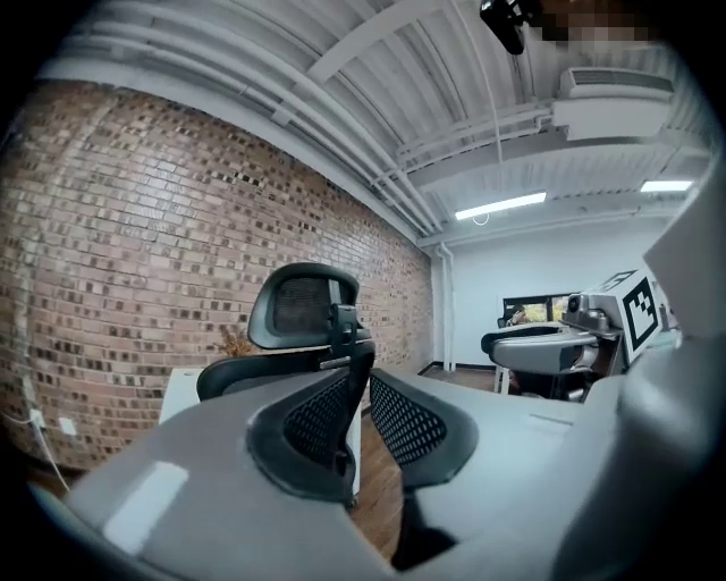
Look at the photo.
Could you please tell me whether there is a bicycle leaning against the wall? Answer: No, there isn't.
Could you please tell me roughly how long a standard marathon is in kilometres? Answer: About 42.2 kilometres
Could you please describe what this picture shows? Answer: It is a fisheye view of an indoor workspace with a brick wall, a black office chair with a mesh headrest, pale glossy surfaces in the foreground, and a white ceiling with exposed pipes and strip lights.
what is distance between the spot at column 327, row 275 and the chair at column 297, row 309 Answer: Estimated: 4.2 in.
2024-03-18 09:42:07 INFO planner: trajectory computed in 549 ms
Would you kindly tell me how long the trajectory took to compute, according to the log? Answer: 549 ms
